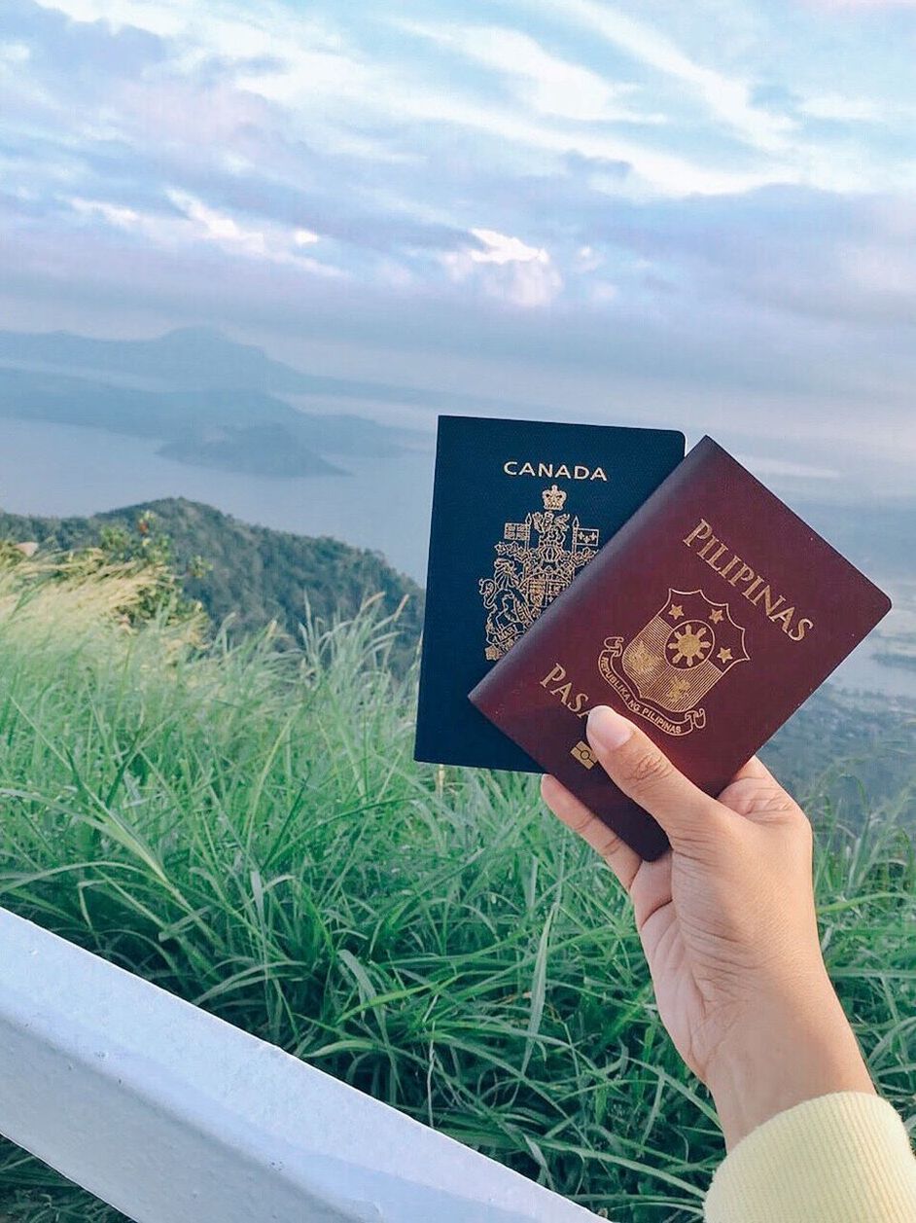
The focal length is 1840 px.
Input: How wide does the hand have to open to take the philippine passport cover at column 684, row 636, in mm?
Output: 85mm.
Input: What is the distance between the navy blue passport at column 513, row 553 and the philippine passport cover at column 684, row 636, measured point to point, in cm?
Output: 7.6cm.
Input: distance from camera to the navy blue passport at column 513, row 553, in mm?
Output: 665mm.
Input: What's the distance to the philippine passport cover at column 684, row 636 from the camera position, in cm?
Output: 62.4cm.
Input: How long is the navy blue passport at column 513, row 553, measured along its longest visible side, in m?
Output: 0.133m.
